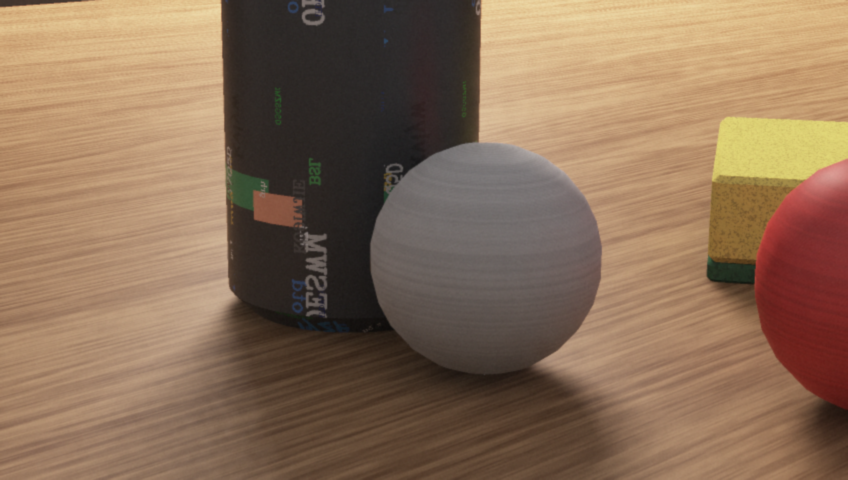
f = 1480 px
A straight line from the ball at (486, 258) to pixel (220, 257) would be 15.4 cm long.
The distance separating pixel (420, 54) and pixel (38, 340) is roughly 12.5 cm.
The z-distance from the camera to the ball at (486, 258) is 33.4 cm.
Measured from the camera, pixel (420, 54) is 37.6 cm away.
